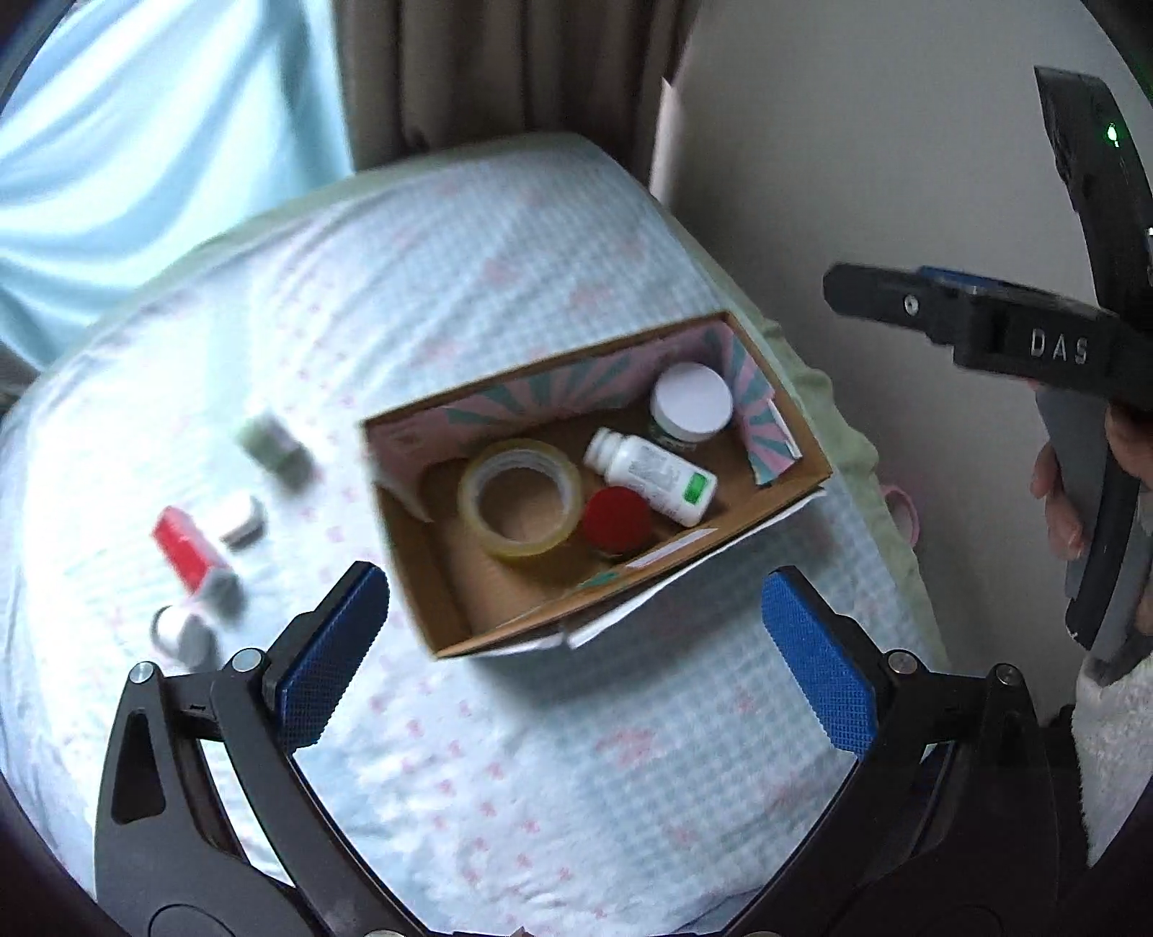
**Question:** Find the distance between the cardboard box at (470,600) and the tape roll at (514,453).
**Answer:** Just about 12.7 cm.

**Question:** Tell me the distance from the camera to the tape roll at (514,453).
**Answer:** Roughly 36.7 cm.

**Question:** What gripper opening do I need for the tape roll at (514,453)?
**Answer:** 9.9 cm, roughly.

**Question:** From this vantage point, how far off is the cardboard box?
**Answer:** That's 34.2 cm.

